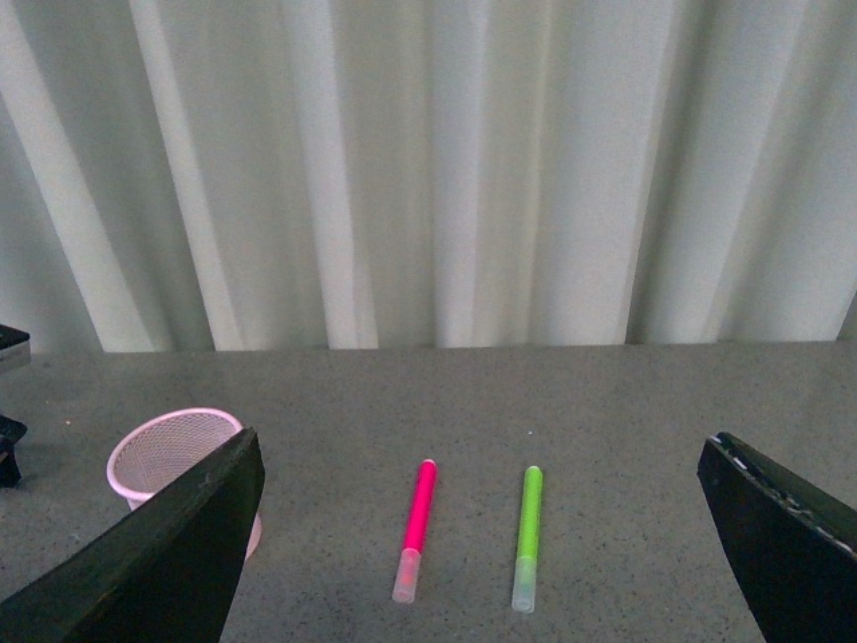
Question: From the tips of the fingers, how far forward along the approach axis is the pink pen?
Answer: 8.4 inches.

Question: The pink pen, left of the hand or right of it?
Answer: The answer is left.

